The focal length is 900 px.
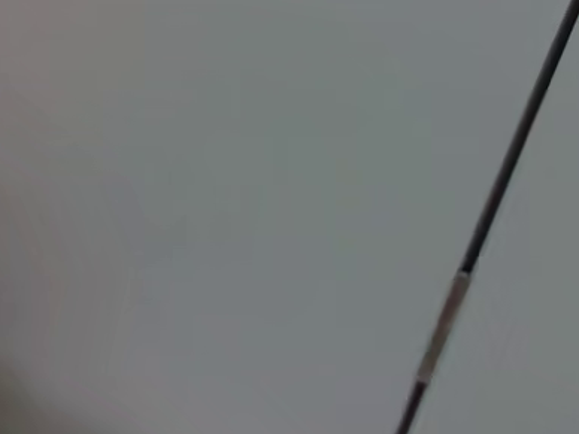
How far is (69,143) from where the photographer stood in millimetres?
371

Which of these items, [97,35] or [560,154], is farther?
[97,35]

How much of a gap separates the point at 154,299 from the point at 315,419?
0.265 feet

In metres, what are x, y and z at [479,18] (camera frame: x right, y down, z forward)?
(0.060, -0.063, 0.286)

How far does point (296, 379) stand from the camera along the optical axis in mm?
351

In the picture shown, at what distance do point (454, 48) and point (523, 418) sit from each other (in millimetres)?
127

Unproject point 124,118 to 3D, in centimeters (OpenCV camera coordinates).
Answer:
(-6.6, -3.9, 35.5)

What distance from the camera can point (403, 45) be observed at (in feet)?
0.980

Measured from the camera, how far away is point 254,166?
335 millimetres

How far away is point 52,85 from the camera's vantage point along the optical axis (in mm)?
367

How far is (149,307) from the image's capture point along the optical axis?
37.4cm

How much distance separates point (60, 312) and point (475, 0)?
0.223m

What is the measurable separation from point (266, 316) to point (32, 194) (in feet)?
0.389

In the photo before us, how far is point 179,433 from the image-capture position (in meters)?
0.384

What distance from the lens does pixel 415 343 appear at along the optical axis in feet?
1.066

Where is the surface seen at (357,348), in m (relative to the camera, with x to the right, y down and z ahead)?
(0.025, 0.048, 0.335)

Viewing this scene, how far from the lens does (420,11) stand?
0.962 ft

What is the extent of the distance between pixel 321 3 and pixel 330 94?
3.1 centimetres

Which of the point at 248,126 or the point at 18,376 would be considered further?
the point at 18,376

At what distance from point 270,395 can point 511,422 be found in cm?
9.2

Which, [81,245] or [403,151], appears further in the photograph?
[81,245]
